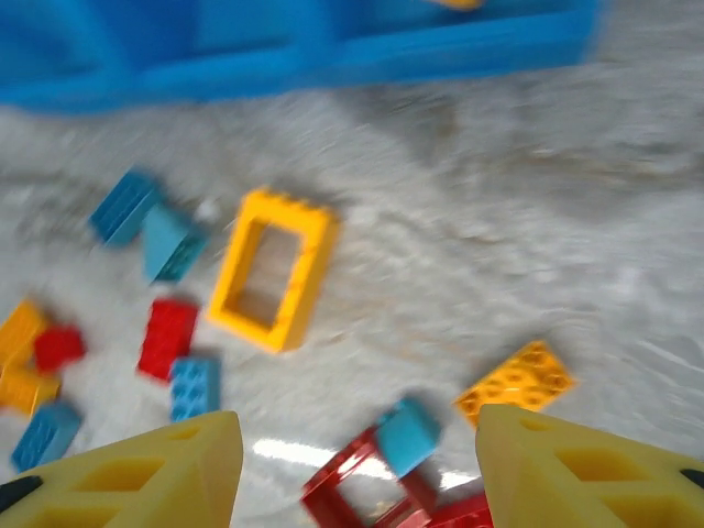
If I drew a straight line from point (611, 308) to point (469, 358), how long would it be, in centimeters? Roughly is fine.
9 cm
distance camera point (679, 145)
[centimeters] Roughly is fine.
24 cm
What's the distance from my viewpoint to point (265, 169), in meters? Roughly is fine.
0.33 m
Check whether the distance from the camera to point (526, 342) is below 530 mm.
yes
